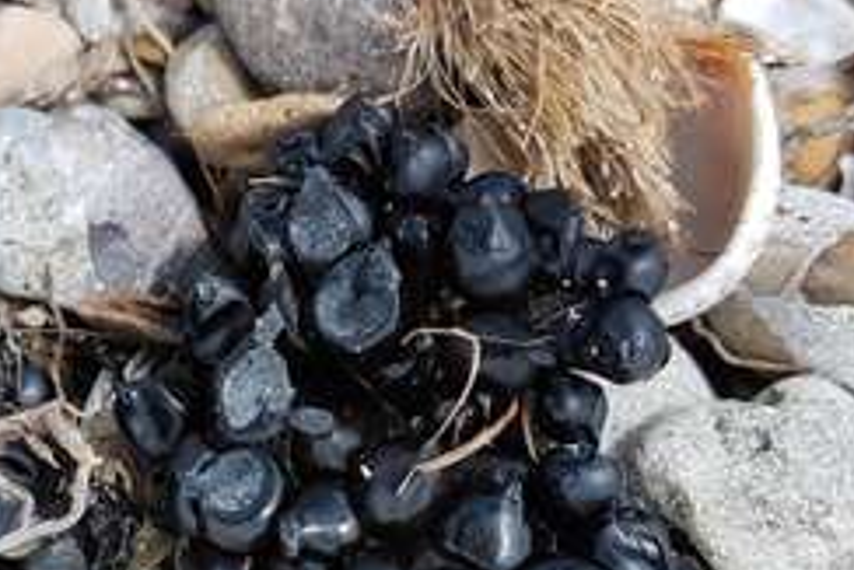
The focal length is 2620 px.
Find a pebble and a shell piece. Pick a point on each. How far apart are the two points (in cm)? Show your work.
Pebble: at (810, 529), depth ≈ 33.8 cm
Shell piece: at (722, 183), depth ≈ 34.4 cm
Difference in the image plane ≈ 4.6 cm
Depth difference = 34.4 − 33.8 = 0.6 cm
Distance = √(difference in the image plane² + depth difference²) = √(4.6² + 0.6²) = 4.6 cm
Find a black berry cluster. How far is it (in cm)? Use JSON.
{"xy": [442, 487], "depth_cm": 31.5}
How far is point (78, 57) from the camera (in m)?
0.348
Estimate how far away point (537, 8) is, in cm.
33.6
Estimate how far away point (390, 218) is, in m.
0.321
